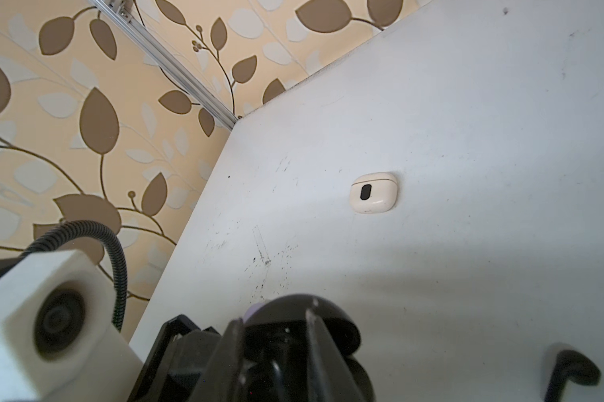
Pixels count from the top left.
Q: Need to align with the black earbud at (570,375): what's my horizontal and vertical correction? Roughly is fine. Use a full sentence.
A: In its own frame, the gripper should go toward the black earbud at (570,375) by 166 mm right and 71 mm down.
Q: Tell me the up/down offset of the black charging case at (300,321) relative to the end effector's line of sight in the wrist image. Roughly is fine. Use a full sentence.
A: Aligning the fingers with the black charging case at (300,321), as seen in the wrist camera, takes a vertical move of 2 mm up.
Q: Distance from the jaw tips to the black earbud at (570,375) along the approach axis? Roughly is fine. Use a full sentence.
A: In the gripper's forward direction, the gap from the tips to the black earbud at (570,375) measures 24 mm.
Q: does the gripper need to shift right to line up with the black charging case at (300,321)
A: yes
